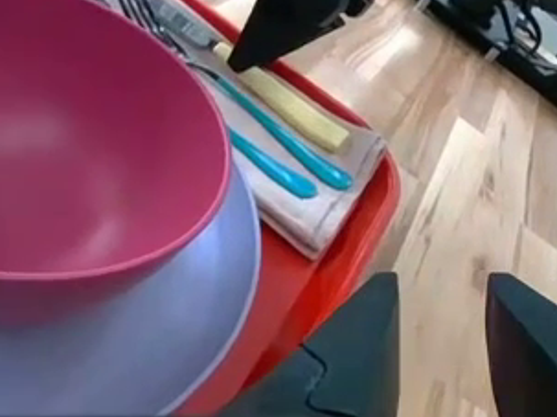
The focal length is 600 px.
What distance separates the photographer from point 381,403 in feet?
0.26

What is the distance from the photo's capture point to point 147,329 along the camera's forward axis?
0.871ft

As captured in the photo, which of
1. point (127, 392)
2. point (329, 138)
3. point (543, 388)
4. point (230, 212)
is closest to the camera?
point (543, 388)

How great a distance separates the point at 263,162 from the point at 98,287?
192mm

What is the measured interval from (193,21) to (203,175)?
0.22m

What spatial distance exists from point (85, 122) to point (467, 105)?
420mm

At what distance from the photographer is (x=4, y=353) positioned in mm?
249

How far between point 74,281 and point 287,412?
14.5cm

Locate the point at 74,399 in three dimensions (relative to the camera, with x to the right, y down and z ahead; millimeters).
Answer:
(-75, 72, 244)

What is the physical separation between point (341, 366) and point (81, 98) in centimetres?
25.6

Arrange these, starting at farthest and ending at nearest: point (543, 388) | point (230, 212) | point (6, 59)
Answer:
point (230, 212), point (6, 59), point (543, 388)

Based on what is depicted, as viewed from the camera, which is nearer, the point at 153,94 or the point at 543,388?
the point at 543,388

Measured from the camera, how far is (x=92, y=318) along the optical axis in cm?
27.0

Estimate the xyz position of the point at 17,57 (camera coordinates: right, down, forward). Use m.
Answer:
(-0.112, -0.066, 0.285)

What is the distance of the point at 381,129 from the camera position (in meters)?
0.49

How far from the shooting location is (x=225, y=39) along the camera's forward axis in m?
0.44

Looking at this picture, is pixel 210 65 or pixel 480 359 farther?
pixel 210 65

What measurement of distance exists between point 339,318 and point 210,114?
193 millimetres

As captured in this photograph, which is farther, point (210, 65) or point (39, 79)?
point (210, 65)

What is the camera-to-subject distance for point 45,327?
261mm

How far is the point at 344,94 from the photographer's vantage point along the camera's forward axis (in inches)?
19.68

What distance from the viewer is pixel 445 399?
0.33m

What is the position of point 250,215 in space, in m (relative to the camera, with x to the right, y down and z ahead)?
(-0.012, 0.004, 0.307)
